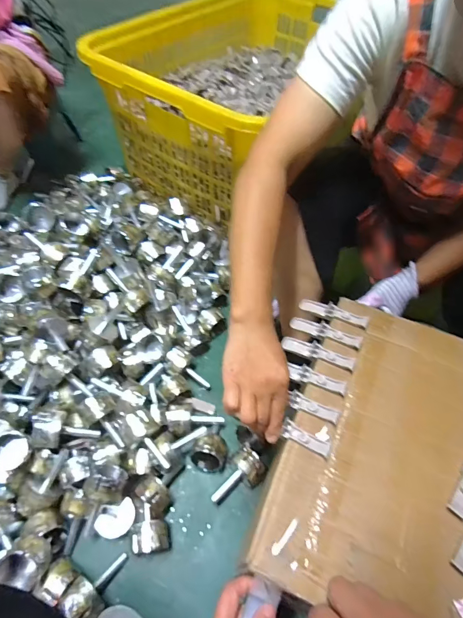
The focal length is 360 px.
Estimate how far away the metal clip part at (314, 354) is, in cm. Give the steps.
Opposite edges: (281, 341), (354, 363)
Physical size ≈ 10.5 cm
Size in the image = √((354 − 281)² + (363 − 341)²) = 76 px
Distance from the camera = focal length × physical size ÷ size in the image = 360 × 10.5 ÷ 76 = 49.7 cm
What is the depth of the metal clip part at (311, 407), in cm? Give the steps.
Opposite edges: (288, 397), (338, 421)
Physical size ≈ 6.8 cm
Size in the image = √((338 − 288)² + (421 − 397)²) = 55 px
Distance from the camera = focal length × physical size ÷ size in the image = 360 × 6.8 ÷ 55 = 44.5 cm
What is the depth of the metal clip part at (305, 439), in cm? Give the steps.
Opposite edges: (283, 427), (329, 450)
Physical size ≈ 6.1 cm
Size in the image = √((329 − 283)² + (450 − 427)²) = 51 px
Distance from the camera = focal length × physical size ÷ size in the image = 360 × 6.1 ÷ 51 = 43.1 cm
